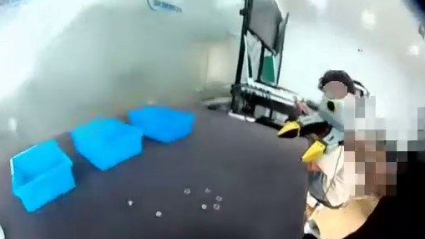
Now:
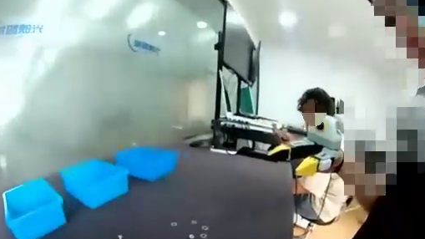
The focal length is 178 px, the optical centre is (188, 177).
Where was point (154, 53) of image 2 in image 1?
[175, 12]
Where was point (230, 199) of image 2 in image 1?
[245, 170]
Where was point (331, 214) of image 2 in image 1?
[339, 198]
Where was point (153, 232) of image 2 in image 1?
[164, 200]
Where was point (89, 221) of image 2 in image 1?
[99, 185]
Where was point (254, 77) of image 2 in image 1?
[278, 47]
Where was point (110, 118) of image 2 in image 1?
[126, 76]
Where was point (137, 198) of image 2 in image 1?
[150, 161]
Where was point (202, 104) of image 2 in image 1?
[223, 66]
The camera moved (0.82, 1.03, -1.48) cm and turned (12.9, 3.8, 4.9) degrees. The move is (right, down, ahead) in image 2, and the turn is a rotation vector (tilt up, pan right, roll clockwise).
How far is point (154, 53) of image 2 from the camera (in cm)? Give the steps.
In image 1: (175, 12)
Lens distortion: too large to triangulate
Depth ≈ 76.2 cm
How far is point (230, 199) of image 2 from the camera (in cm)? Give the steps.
In image 1: (245, 170)
Lens distortion: small
Without the rotation = (245, 170) rotated by (-12.9, -3.8, -4.9) degrees = (234, 206)
Disparity in y = 206 - 199 = 7 px, too small to triangulate
Depth ≈ 38.7 cm
